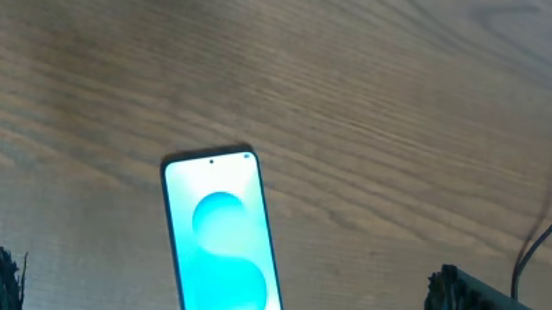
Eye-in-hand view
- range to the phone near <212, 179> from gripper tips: 23.1 centimetres
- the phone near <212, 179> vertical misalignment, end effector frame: 9.9 centimetres down
